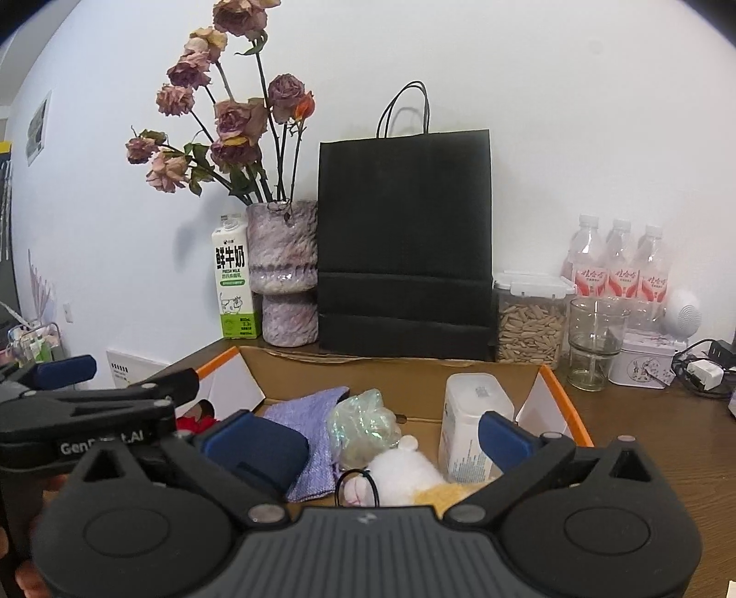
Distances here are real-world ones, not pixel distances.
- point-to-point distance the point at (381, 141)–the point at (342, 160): 2.5 in
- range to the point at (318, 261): 19.9 in
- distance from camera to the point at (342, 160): 17.8 in
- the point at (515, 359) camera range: 17.9 in
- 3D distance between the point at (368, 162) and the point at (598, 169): 14.7 in
